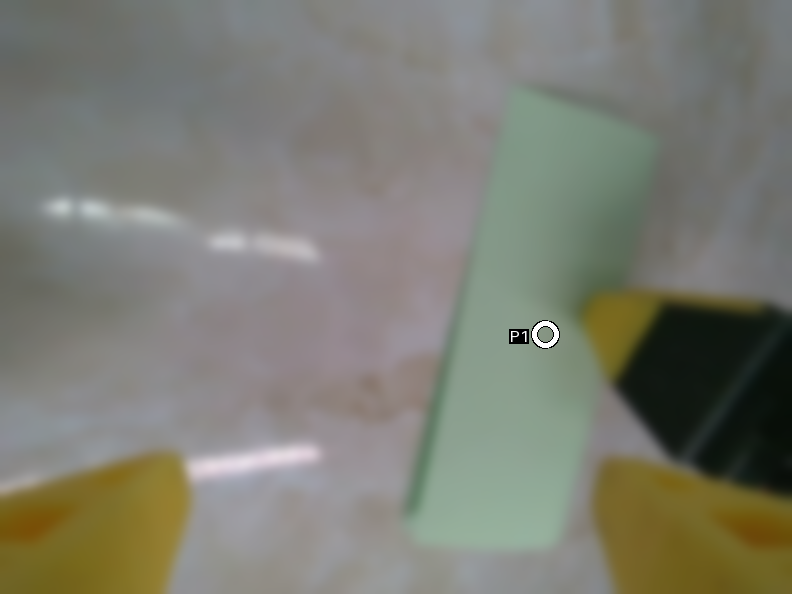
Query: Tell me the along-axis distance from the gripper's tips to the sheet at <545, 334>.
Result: 5.5 in
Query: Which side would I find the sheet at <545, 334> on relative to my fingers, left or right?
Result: Right
